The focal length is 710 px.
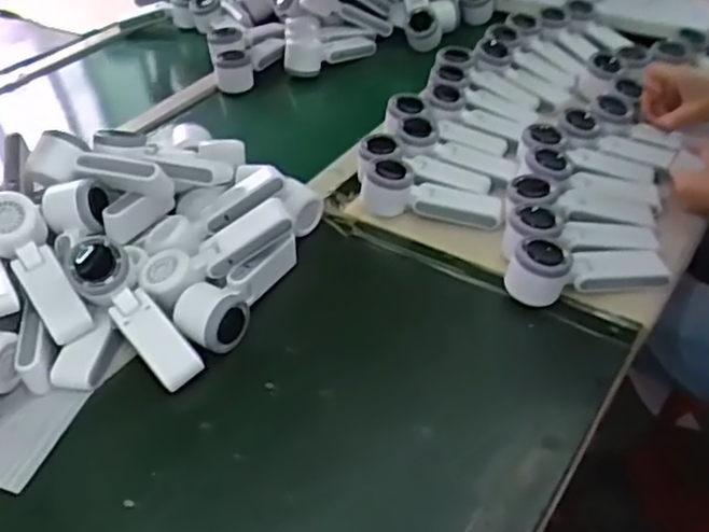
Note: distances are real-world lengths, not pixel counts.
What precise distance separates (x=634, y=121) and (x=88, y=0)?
118.5 cm

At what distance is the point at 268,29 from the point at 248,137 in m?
0.201

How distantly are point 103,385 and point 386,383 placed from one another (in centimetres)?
26.7

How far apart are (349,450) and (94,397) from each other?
0.798 feet

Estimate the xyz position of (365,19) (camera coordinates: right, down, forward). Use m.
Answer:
(0.020, -0.427, 1.225)

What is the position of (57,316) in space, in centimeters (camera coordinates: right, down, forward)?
(-28.3, 4.8, 67.5)

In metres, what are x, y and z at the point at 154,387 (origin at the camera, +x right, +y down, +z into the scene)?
(-0.186, 0.113, 0.660)

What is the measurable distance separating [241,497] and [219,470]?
3.3 cm

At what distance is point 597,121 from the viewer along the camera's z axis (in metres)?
0.899

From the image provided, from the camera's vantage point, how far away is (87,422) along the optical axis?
0.633 meters

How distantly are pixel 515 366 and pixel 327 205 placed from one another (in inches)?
12.61

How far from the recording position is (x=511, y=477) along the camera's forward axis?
1.908ft

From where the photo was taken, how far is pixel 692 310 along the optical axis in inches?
32.76

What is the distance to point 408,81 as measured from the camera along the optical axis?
1.216 meters

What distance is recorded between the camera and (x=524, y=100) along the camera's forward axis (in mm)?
977

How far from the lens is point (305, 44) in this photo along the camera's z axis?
1.114m

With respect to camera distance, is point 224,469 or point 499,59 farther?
point 499,59

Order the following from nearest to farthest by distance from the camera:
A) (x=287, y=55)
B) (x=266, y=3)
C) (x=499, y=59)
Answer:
(x=499, y=59)
(x=287, y=55)
(x=266, y=3)

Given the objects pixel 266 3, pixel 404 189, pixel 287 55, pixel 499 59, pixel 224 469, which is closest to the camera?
pixel 224 469

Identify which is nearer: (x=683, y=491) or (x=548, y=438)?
(x=548, y=438)

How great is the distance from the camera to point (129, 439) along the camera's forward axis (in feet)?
2.040

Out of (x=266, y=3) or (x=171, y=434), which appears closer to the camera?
(x=171, y=434)

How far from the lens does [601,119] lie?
0.895 metres
